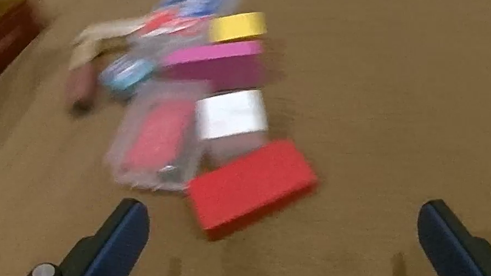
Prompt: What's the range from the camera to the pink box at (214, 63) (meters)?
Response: The pink box at (214, 63) sits about 0.230 meters away.

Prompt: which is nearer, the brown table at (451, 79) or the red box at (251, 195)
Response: Pretty sure it's the red box.

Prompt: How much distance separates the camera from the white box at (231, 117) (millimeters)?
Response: I'd estimate 188 millimeters.

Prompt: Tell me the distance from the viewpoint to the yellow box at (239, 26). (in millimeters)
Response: Estimated at 256 millimeters.

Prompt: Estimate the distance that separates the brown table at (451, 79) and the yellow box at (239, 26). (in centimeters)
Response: I get 17.1 centimeters.

